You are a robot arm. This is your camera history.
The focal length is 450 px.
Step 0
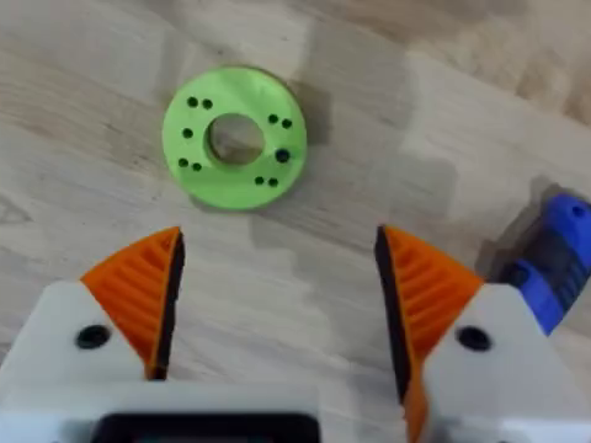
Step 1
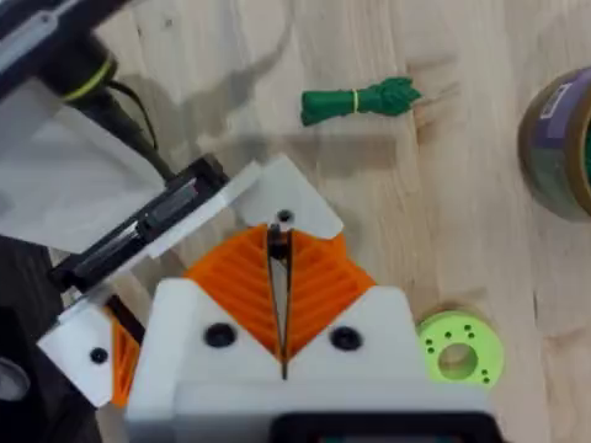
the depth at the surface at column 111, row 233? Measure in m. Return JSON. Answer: {"answer_m": 0.224}
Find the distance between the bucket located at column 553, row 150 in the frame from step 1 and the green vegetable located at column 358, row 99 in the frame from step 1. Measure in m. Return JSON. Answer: {"answer_m": 0.156}
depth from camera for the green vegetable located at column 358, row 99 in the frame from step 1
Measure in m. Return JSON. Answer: {"answer_m": 0.384}
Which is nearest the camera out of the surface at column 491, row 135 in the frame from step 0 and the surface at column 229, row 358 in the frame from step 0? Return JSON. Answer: {"answer": "surface at column 491, row 135 in the frame from step 0"}
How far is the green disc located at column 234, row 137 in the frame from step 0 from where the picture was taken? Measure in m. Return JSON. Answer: {"answer_m": 0.286}
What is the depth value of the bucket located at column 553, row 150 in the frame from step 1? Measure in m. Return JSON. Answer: {"answer_m": 0.358}
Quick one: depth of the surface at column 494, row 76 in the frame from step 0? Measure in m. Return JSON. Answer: {"answer_m": 0.280}
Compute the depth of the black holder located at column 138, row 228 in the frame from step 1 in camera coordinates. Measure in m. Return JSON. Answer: {"answer_m": 0.224}
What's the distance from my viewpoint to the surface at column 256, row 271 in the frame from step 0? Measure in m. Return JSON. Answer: {"answer_m": 0.328}
